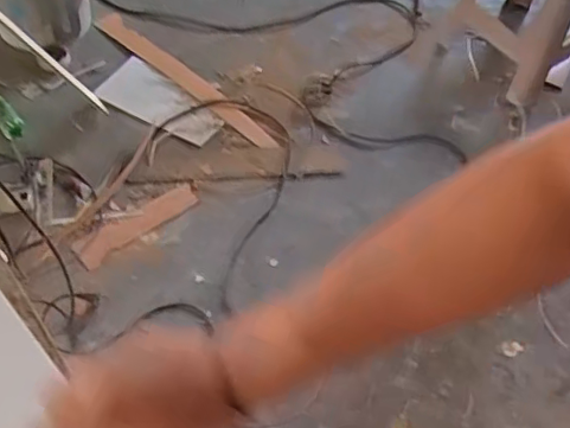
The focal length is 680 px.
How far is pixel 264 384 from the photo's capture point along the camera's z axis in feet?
1.259

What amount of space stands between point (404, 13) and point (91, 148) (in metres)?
1.043

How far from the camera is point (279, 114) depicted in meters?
1.853

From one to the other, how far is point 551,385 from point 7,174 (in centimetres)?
128.0

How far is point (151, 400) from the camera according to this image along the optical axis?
1.242 feet

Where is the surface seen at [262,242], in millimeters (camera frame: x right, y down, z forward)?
(-53, 67, 1595)

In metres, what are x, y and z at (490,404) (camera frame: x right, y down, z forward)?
(0.416, 0.387, 1.388)

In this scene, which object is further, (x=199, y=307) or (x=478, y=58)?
(x=478, y=58)

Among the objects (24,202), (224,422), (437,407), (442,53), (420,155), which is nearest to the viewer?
(224,422)

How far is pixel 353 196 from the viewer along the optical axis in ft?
5.630

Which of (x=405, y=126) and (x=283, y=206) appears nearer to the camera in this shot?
(x=283, y=206)

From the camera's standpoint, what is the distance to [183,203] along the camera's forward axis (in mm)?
1646

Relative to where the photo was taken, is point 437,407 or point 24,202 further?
point 24,202

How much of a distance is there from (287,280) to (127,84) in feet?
2.480

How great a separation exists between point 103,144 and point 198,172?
0.942ft

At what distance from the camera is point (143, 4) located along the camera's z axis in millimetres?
2133

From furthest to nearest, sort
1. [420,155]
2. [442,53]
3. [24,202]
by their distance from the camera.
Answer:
1. [442,53]
2. [420,155]
3. [24,202]

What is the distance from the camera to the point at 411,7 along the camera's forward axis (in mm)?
2155

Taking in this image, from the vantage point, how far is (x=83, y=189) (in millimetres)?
1654

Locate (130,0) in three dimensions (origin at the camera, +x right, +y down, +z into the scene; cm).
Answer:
(-48.1, -66.6, 212.8)

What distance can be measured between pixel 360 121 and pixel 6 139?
93.7 centimetres

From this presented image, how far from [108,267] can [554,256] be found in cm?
129.2

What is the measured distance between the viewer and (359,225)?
1643 mm
